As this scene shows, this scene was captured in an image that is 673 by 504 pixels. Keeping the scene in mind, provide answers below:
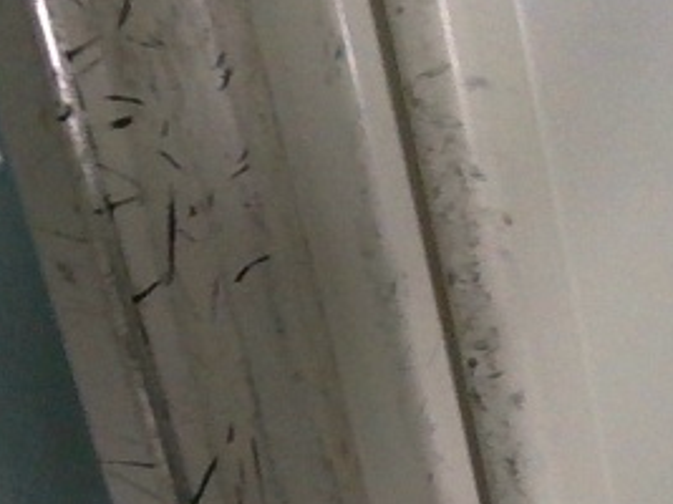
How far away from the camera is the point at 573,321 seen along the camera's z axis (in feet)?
0.350

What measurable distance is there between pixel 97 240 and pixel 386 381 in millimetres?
34

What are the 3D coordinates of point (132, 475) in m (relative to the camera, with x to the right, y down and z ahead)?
(-0.017, 0.019, 0.082)

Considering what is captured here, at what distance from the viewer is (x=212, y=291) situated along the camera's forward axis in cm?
8.7

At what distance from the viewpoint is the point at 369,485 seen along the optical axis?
10.0 cm

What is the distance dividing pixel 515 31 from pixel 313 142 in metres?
0.023

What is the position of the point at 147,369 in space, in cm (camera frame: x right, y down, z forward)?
(-1.5, 0.9, 8.0)

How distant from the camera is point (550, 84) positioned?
0.349 feet

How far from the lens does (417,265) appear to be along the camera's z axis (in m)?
0.098

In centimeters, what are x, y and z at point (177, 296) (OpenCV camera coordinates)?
(-1.3, 0.4, 8.3)

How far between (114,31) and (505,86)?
0.039m

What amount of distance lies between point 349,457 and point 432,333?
15 mm

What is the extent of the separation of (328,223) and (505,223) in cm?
1.7

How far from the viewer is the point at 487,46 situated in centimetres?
10.0

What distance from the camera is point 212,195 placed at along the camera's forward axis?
0.290 ft

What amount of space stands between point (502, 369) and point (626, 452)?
24 millimetres

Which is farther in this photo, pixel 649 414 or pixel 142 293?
pixel 649 414

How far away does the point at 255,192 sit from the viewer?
0.304 ft

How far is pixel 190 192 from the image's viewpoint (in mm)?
86

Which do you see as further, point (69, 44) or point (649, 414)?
point (649, 414)
